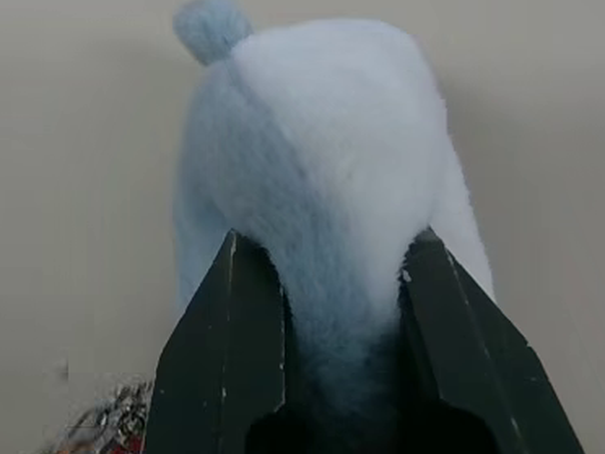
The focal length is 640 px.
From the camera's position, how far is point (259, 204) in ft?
0.249

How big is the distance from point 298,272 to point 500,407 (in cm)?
2.4

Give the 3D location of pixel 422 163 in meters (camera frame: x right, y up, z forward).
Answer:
(0.015, 0.008, 0.082)

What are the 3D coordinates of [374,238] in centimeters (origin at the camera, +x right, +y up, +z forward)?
(0.8, -0.1, 7.3)

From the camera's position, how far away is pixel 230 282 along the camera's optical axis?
0.227ft

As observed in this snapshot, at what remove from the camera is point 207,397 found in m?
0.063

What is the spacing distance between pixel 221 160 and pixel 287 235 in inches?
0.59

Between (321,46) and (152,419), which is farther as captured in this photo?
(321,46)

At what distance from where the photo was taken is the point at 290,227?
0.073 m

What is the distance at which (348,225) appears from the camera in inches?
2.84

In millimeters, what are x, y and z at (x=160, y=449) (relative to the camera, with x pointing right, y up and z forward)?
(-13, -20, 59)

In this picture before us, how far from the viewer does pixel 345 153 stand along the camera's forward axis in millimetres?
75

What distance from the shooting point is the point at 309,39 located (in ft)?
0.286

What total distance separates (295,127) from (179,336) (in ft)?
0.089

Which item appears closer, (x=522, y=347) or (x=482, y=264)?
(x=522, y=347)

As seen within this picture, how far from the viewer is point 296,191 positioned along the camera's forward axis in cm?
7.4

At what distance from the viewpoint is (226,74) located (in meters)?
0.083
